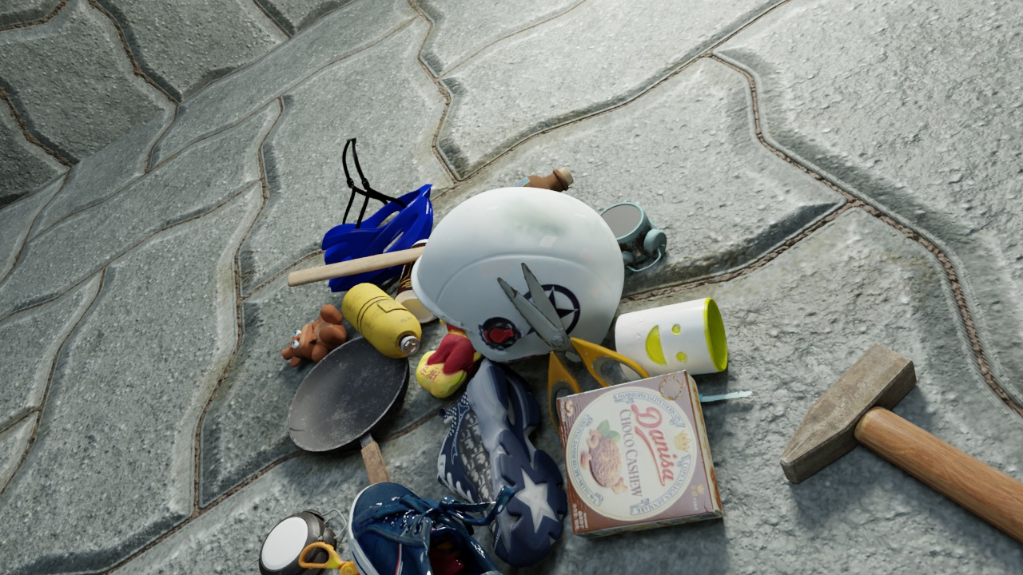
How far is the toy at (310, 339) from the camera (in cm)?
118.7
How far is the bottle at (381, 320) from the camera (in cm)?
105.2
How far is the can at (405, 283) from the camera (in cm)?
114.3
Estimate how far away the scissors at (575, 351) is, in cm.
82.1
